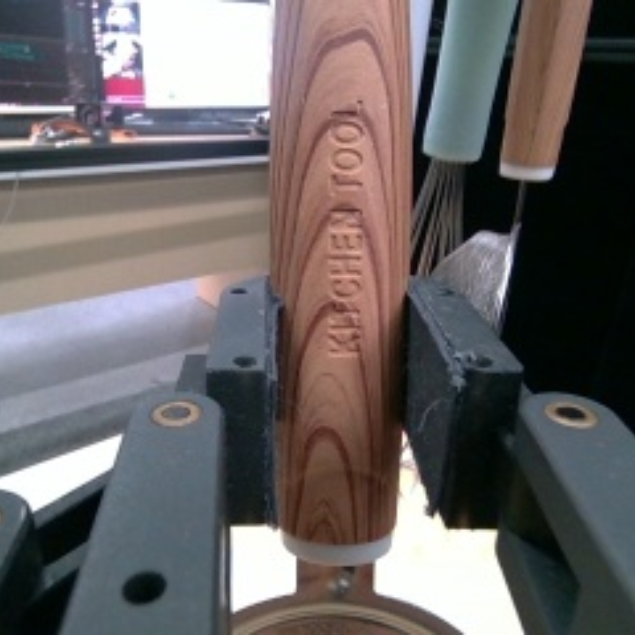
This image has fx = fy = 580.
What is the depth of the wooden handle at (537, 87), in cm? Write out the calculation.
Physical size: about 1.7 cm
Opposite edges: (512, 83), (572, 93)
Size in pixels = sqrt((572 - 512)^2 + (93 - 83)^2) = 61 px
Distance from the camera = focal length * physical size / size in pixels = 580 * 1.7 / 61 = 16.2 cm
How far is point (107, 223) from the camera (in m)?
1.591
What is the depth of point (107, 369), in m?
1.913
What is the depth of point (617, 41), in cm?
101.1
